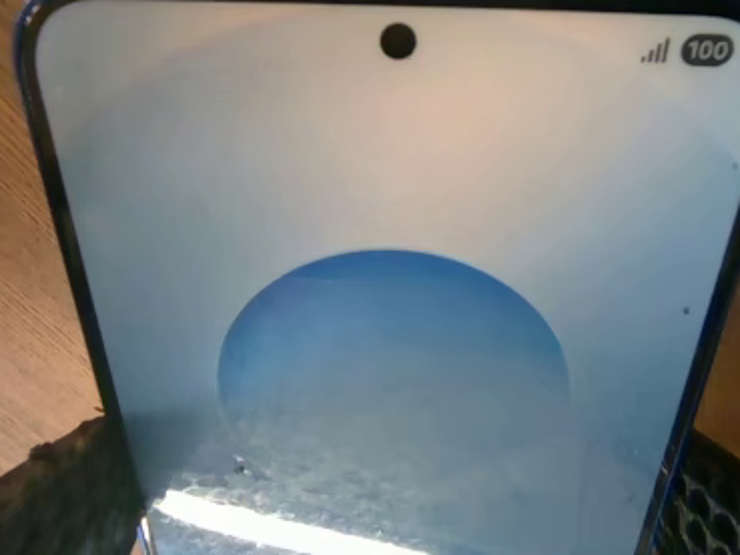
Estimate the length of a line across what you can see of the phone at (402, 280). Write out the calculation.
Real span ≈ 7.3 cm
Edges: (71, 278), (733, 282)
Span in the image = √((733 − 71)² + (282 − 278)²) = 662 px
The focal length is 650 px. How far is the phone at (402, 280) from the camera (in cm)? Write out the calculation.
Depth = focal length × real span / span in the image = 650 × 7.3 / 662 = 7.2 cm
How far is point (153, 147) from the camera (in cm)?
6.6
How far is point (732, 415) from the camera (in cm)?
21.6
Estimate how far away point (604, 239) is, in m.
0.068
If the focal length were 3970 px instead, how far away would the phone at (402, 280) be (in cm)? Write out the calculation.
Depth = focal length × real span / span in the image = 3970 × 7.3 / 662 = 43.8 cm
